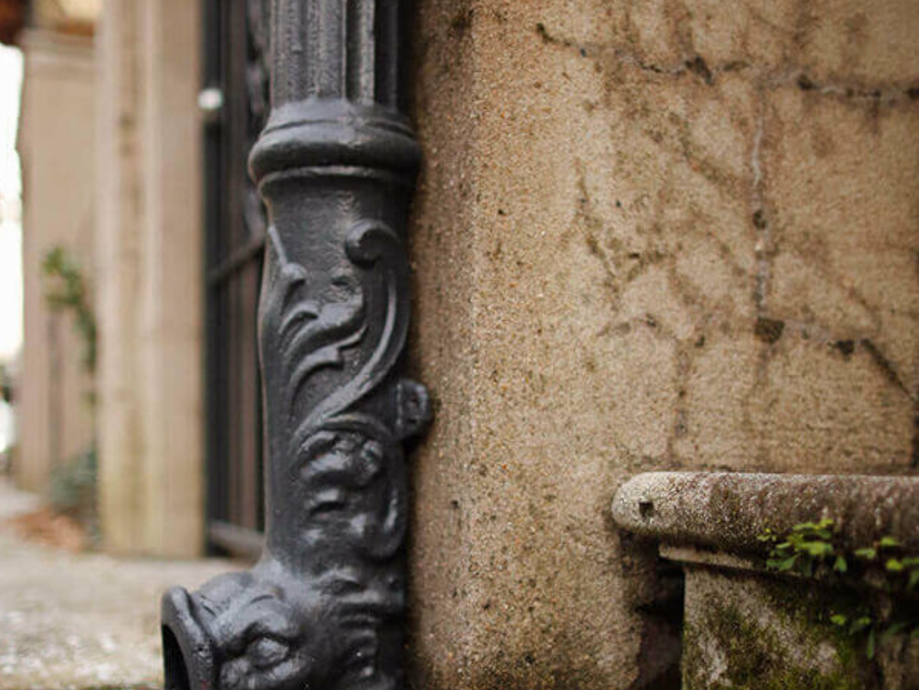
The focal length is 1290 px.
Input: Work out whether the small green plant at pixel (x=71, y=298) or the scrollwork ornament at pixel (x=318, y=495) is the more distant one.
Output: small green plant
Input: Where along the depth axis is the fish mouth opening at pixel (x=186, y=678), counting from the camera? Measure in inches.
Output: 35.3
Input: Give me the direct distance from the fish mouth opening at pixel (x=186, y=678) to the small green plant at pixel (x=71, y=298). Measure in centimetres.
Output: 165.8
